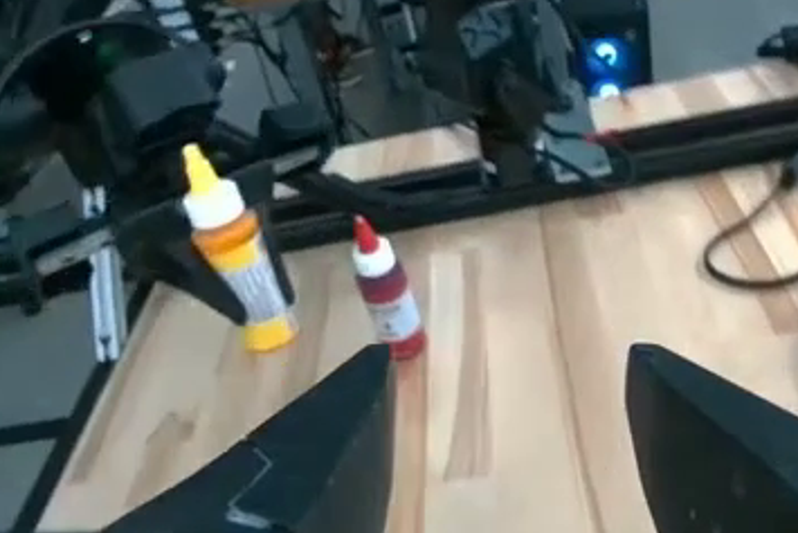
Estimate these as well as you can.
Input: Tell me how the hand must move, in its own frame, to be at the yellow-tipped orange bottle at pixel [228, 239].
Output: 4.9 inches to the left, 2.5 inches down and 9.8 inches forward
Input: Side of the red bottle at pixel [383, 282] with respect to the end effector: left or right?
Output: left
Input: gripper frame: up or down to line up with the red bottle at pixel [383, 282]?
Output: down
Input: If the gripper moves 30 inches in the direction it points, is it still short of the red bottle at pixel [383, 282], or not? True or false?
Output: false
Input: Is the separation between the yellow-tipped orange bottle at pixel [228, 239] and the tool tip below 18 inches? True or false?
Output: true
